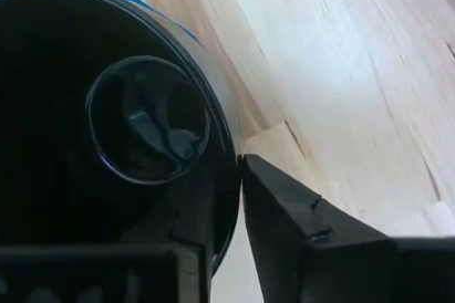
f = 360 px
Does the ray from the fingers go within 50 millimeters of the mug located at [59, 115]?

nope

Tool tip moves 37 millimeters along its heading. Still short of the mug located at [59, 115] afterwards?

yep

